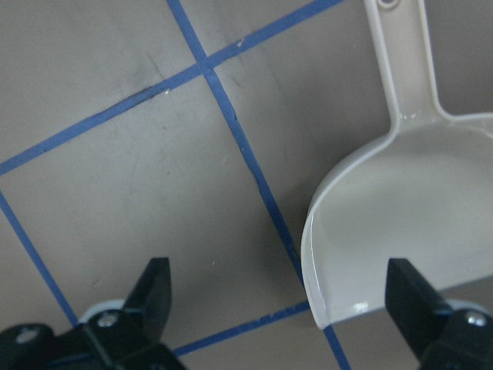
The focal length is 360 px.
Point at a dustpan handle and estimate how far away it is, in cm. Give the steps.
Position in the image: (397, 21)
Edge pixels: (379, 66), (430, 54)
Span in the image = sqrt((430 - 379)^2 + (66 - 54)^2) = 52 px
Real span ≈ 4.3 cm
Distance = focal length * real span / span in the image = 360 * 4.3 / 52 = 29.8 cm
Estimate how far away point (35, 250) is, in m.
0.35
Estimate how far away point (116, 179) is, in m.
0.33
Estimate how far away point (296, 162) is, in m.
0.32
